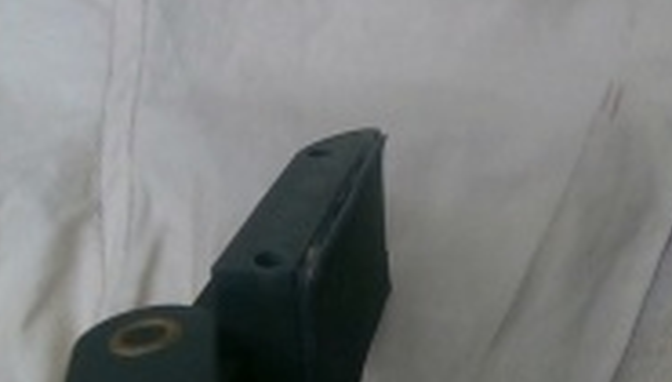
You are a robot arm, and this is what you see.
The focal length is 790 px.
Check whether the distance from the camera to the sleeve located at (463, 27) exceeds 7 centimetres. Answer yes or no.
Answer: Yes
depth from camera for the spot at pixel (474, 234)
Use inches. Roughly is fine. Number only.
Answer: 5
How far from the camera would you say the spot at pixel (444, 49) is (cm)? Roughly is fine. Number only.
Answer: 14
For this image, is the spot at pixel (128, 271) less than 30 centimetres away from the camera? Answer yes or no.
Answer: Yes
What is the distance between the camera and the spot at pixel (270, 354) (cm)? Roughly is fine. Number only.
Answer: 7
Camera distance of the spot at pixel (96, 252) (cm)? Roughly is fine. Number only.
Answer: 15
